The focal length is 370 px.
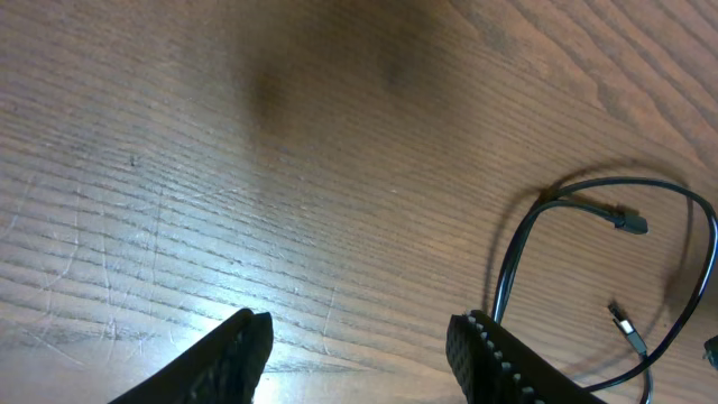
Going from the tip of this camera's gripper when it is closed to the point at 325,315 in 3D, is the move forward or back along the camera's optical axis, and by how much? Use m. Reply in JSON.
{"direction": "forward", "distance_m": 0.091}

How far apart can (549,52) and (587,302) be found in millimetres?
158

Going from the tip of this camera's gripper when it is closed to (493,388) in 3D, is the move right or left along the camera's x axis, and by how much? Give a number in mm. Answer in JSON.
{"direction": "right", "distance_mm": 23}

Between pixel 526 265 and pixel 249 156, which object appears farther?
pixel 526 265

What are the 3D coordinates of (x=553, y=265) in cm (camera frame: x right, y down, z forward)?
(11.7, 3.8, 22.0)

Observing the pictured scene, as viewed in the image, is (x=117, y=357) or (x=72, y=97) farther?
(x=117, y=357)

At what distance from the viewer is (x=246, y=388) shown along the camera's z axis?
6.9cm

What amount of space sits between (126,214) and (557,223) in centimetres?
22.3

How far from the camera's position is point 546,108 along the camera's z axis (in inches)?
7.68

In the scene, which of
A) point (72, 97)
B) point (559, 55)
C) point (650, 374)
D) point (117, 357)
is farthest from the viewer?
point (650, 374)

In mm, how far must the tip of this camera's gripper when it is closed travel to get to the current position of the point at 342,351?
109

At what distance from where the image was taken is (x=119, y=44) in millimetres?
138

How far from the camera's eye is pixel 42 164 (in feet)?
0.459

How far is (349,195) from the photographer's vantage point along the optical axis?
0.577 ft

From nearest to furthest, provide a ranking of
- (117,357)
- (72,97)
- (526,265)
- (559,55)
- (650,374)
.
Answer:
(72,97)
(117,357)
(559,55)
(526,265)
(650,374)

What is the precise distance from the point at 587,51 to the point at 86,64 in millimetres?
235

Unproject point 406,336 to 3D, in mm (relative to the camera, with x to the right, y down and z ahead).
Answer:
(25, 74, 202)

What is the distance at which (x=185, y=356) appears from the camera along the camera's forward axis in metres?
0.067

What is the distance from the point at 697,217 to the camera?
245 millimetres

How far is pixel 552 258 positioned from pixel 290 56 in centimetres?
18.6

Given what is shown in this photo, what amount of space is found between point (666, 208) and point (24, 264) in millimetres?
348

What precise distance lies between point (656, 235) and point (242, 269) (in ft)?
0.853

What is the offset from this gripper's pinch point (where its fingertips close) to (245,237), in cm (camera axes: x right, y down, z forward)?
(-5.2, -1.8, 7.2)

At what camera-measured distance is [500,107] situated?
187 mm

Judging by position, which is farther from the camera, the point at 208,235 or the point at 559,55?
the point at 559,55

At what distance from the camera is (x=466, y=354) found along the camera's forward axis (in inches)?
2.89

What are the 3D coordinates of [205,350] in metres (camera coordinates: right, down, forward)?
(-0.030, 0.028, 0.069)
